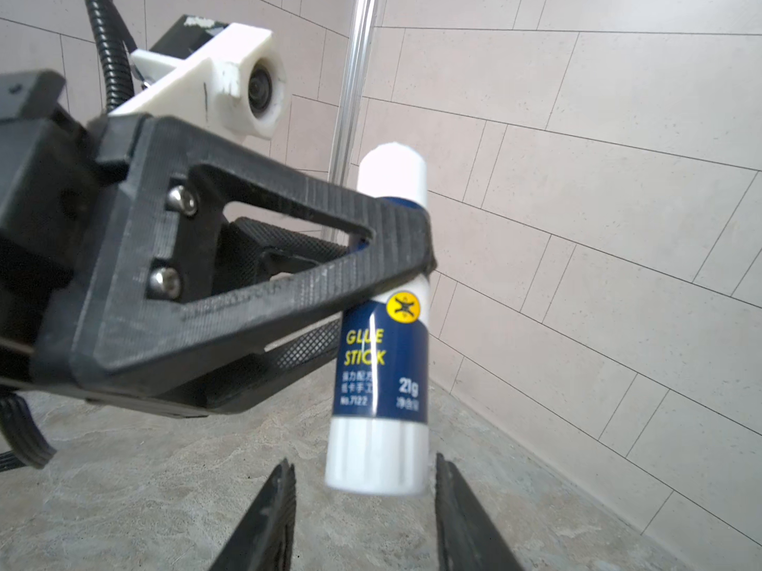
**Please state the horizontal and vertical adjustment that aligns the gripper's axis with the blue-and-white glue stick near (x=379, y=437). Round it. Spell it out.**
zero centimetres right, then two centimetres up

